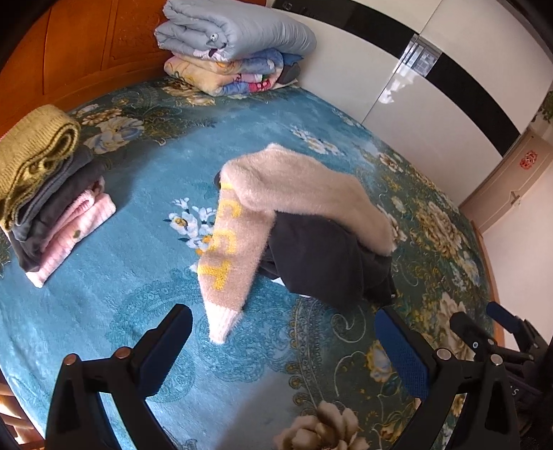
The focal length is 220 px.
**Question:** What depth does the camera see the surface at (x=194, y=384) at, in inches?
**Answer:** 8.8 inches

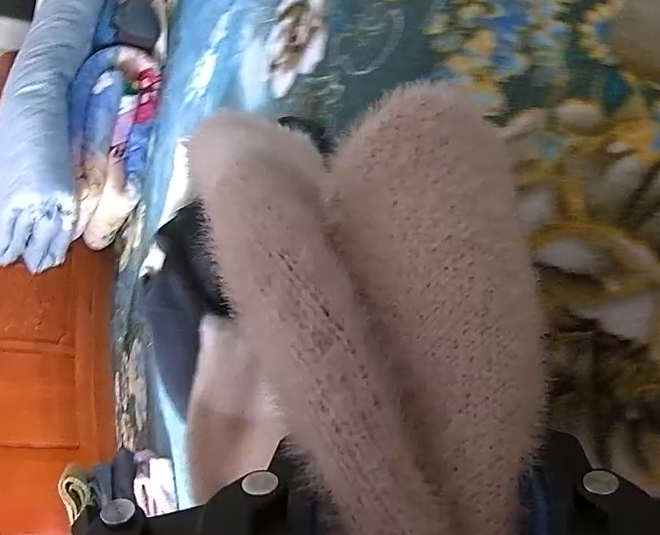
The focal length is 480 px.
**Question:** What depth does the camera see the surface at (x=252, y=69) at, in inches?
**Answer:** 22.3 inches

